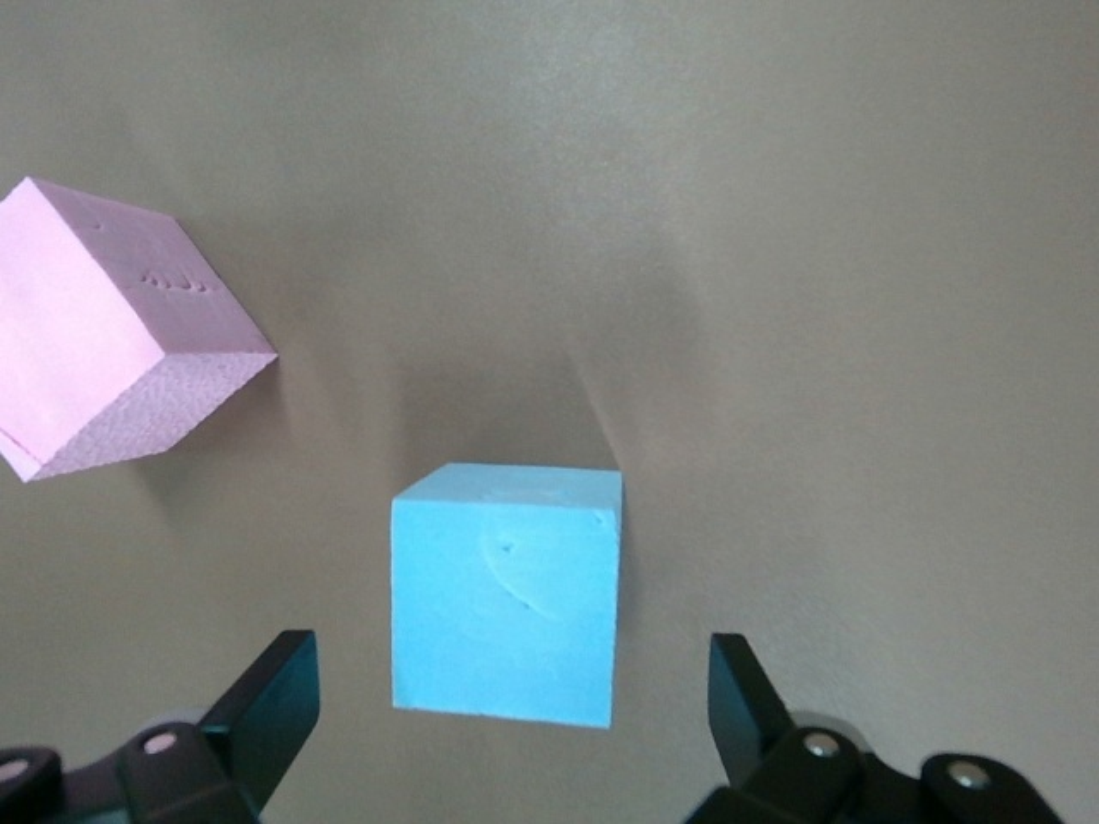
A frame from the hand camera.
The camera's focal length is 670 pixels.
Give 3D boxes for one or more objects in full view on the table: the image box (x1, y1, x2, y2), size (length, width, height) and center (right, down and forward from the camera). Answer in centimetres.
1. blue foam cube: [392, 464, 622, 728]; [6.0, 6.0, 6.0]; [-0.9, 4.9, 20.5] cm

